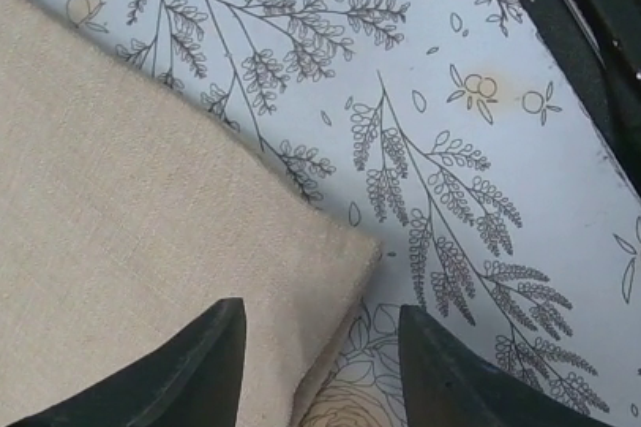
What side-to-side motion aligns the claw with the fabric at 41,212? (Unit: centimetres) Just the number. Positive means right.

-9.4

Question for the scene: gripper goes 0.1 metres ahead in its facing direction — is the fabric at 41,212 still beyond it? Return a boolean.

false

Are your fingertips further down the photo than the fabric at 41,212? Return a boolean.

true

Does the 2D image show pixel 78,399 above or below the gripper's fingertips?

below

